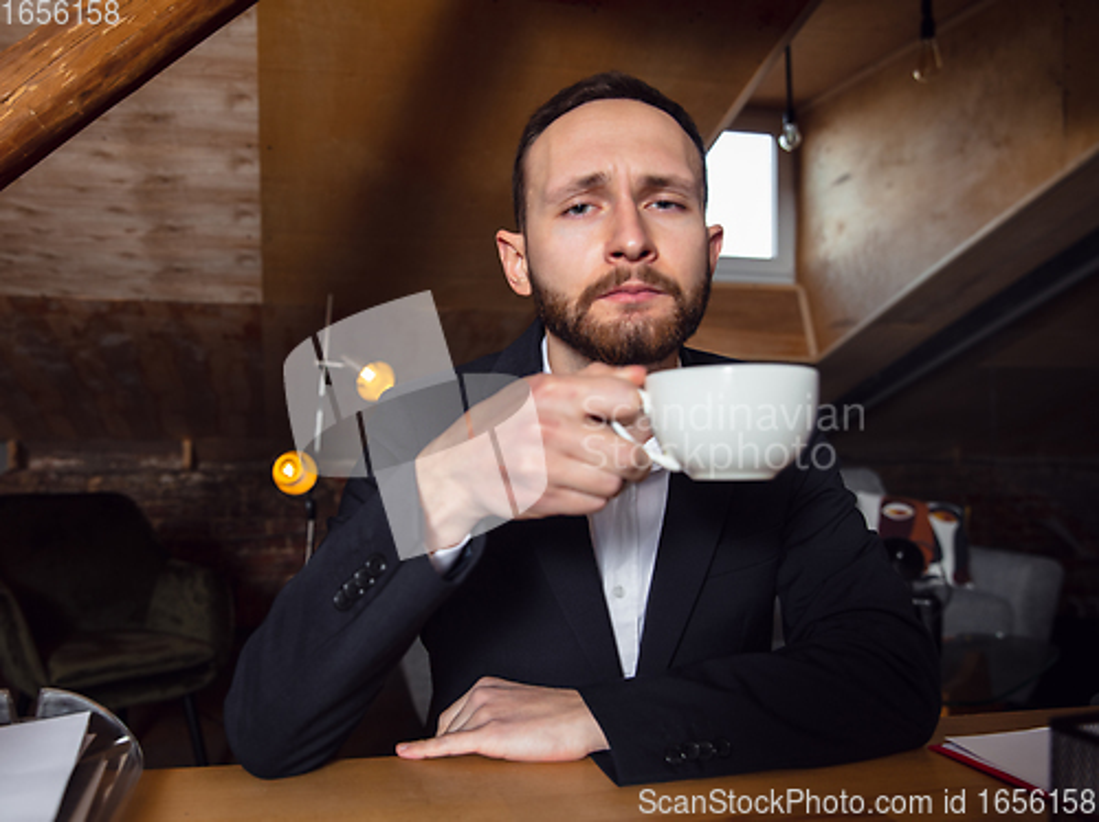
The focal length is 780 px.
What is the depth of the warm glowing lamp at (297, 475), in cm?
272.4
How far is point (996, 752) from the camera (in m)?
0.724
